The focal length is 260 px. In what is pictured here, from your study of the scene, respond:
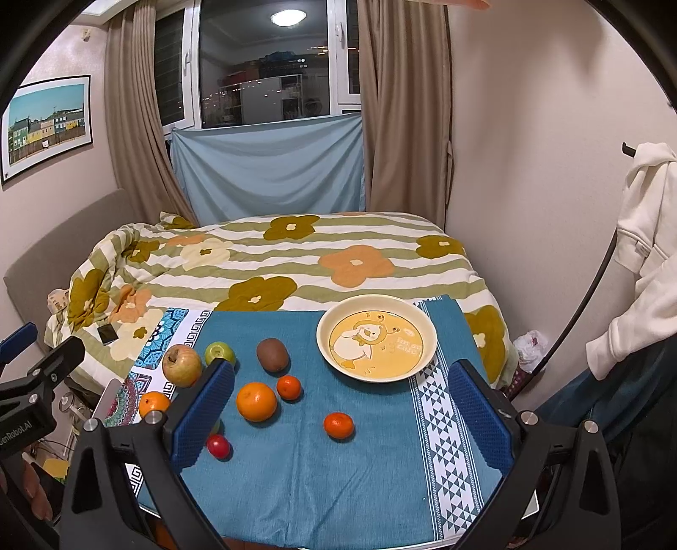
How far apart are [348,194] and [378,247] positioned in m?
0.711

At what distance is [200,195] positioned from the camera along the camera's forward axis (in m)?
1.530

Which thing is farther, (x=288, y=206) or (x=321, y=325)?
(x=288, y=206)

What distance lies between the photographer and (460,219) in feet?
4.285

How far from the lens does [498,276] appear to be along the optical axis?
1.011 m

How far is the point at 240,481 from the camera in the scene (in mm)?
250

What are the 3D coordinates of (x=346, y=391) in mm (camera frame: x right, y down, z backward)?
(11, 153, -370)

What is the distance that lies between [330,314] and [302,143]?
1367 mm

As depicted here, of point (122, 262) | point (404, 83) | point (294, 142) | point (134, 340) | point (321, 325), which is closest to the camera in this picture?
point (321, 325)

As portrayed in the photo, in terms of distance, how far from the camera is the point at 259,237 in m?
1.240

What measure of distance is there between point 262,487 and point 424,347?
1.094 feet

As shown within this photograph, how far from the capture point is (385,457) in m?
0.283

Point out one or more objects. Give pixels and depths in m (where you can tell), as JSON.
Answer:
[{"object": "white garment", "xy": [643, 254]}, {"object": "mandarin", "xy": [339, 425], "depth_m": 0.298}, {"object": "bowl", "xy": [377, 337], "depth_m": 0.450}]

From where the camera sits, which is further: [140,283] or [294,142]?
[294,142]

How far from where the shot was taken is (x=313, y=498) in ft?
0.784

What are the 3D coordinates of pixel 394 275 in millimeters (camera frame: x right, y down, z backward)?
(204, -54, -948)

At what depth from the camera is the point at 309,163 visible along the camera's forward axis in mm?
1503

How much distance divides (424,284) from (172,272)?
1.070m
